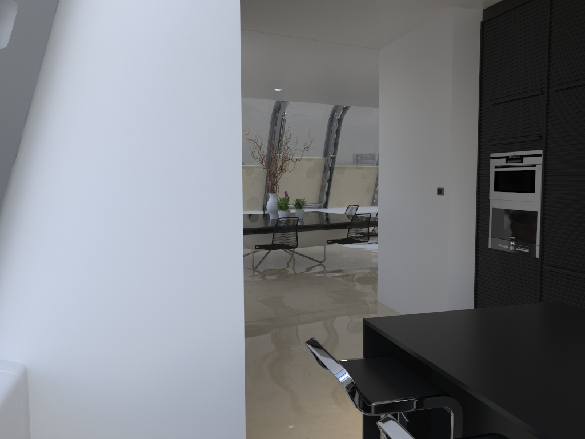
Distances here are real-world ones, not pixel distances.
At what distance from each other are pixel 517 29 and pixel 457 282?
215 centimetres

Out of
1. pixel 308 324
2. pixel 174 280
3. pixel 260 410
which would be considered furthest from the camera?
pixel 308 324

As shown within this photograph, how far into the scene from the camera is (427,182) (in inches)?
190

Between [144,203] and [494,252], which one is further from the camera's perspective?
[494,252]

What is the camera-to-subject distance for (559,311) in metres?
2.25

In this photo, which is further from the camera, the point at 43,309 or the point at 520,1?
the point at 520,1

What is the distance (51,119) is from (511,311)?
2194 mm

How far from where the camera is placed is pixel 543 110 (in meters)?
3.76

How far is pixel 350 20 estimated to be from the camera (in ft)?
15.3

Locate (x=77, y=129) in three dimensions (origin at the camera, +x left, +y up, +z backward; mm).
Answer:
(946, 397, -2235)

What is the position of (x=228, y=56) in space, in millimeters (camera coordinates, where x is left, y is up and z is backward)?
(298, 761, -2373)

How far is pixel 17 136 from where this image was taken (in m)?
2.10

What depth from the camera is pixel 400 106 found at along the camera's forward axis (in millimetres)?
5320

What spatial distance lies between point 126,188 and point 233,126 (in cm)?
57

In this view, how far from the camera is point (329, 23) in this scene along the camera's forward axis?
4757 mm

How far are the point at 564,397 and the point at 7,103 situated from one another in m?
2.25

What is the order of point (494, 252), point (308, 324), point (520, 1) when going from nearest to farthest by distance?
point (520, 1)
point (494, 252)
point (308, 324)

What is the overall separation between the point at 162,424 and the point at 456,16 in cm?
390

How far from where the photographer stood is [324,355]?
1.73 meters

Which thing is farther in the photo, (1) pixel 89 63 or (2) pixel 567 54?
(2) pixel 567 54

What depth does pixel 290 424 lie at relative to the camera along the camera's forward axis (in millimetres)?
3000

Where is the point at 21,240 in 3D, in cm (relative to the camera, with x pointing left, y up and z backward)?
(118, -9, -221)

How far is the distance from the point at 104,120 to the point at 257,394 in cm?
208
